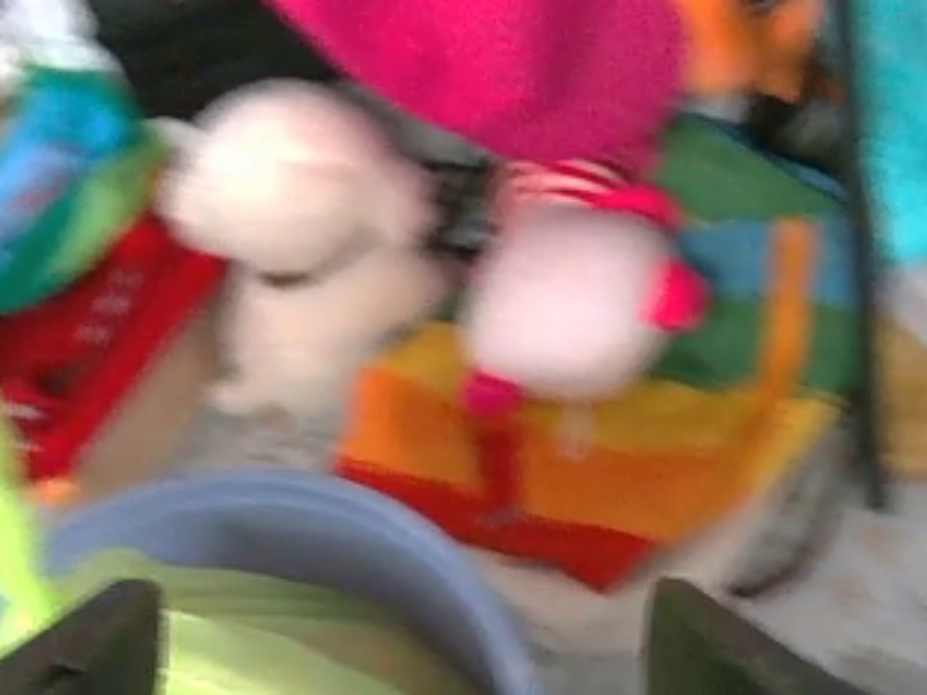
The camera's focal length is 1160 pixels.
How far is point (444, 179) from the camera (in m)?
0.720
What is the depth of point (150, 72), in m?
0.673
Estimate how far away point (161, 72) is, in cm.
67.2
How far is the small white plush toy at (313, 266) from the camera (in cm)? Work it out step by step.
Physical span ≈ 18.4 cm
Endpoints: (264, 85), (347, 386)
Span in the image = √((347 - 264)² + (386 - 85)²) = 312 px
Depth = focal length · physical span / span in the image = 1160 · 18.4 / 312 = 68.4 cm
